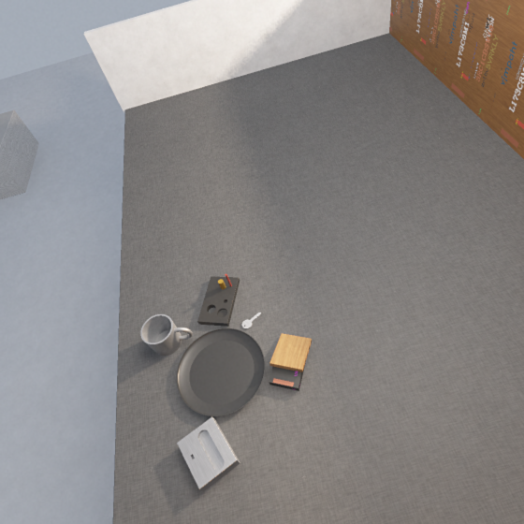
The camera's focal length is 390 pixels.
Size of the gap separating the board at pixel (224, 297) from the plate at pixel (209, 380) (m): 0.012
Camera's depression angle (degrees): 51
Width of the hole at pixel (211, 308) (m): 0.024
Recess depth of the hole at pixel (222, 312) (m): 0.007
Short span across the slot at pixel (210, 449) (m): 0.023
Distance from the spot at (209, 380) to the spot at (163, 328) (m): 0.184
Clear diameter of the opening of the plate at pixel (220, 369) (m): 0.199
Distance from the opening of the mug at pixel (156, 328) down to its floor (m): 0.066
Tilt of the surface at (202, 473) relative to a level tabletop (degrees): 0
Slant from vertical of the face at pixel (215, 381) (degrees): 90
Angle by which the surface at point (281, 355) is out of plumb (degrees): 72
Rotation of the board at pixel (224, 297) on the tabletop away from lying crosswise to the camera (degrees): 80
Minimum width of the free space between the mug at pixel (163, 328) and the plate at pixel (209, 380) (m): 0.011
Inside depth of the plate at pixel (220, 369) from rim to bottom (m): 0.011
